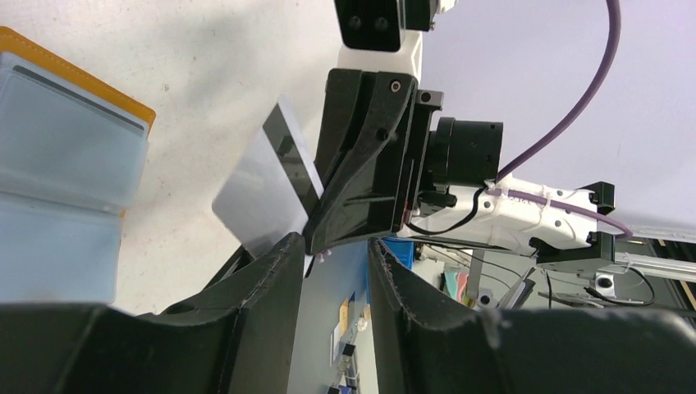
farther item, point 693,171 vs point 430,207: point 693,171
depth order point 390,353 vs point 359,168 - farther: point 359,168
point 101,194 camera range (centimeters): 23.7
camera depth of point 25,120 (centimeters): 19.1
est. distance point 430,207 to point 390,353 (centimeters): 30.5
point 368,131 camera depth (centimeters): 20.8
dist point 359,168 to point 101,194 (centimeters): 17.7
